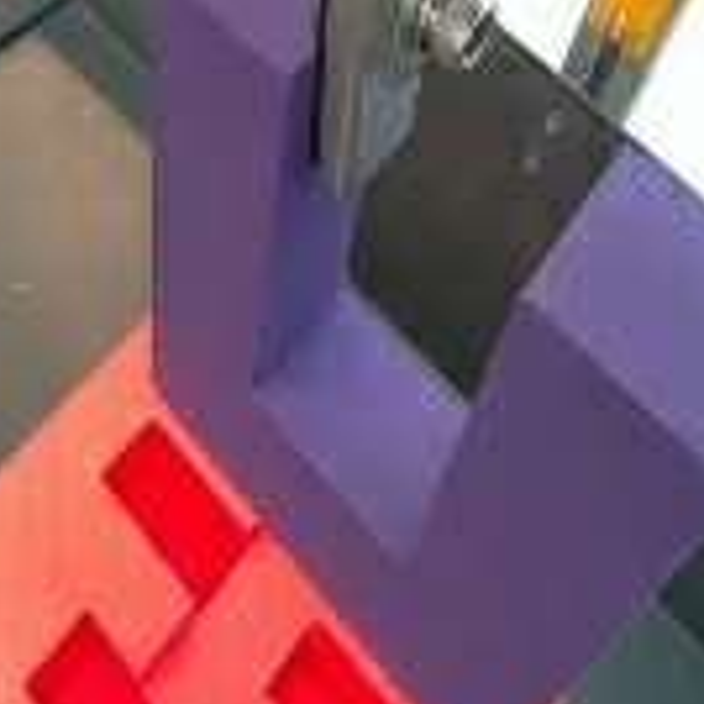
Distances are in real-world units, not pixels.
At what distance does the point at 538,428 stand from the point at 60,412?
0.299 m

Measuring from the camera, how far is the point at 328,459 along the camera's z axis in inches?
6.87

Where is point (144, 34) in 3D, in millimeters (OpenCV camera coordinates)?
(-141, -163, 534)

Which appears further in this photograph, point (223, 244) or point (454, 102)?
point (454, 102)

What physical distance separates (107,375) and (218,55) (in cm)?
27.9

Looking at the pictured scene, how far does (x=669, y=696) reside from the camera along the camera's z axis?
1.489 feet

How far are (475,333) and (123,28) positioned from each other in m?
0.285

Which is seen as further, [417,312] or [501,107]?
[417,312]

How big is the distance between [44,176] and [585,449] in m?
0.442

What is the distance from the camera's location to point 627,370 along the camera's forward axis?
4.34 inches

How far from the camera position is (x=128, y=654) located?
1.115 feet

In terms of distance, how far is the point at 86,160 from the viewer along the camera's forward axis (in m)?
0.502

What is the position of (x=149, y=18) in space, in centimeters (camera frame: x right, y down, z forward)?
(-13.6, -16.9, 52.7)

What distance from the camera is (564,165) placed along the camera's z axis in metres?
0.423

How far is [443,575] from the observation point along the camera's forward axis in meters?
0.160

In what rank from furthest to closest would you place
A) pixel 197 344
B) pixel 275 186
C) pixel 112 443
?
1. pixel 112 443
2. pixel 197 344
3. pixel 275 186

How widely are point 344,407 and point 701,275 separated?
0.264ft

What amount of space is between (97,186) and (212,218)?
37.2 centimetres

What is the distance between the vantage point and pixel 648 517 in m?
0.118

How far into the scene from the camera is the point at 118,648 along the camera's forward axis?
340 millimetres

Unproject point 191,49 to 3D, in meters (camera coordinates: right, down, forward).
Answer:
(-0.027, -0.038, 0.134)

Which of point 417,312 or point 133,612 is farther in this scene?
point 417,312

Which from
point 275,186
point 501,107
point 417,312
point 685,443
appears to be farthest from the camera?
point 417,312
